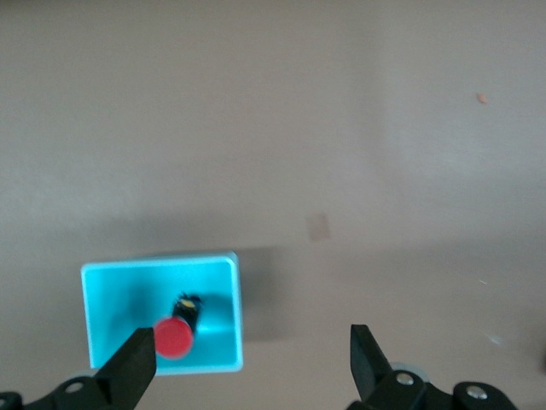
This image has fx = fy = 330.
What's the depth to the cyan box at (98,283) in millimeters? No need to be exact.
322 mm
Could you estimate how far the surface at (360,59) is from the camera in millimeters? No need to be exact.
357 mm
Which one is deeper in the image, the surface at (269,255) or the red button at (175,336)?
the surface at (269,255)
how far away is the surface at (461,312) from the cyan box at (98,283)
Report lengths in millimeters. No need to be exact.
393 mm
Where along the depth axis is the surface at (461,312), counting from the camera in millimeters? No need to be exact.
375 mm
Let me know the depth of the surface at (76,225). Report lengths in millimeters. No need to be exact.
371 mm
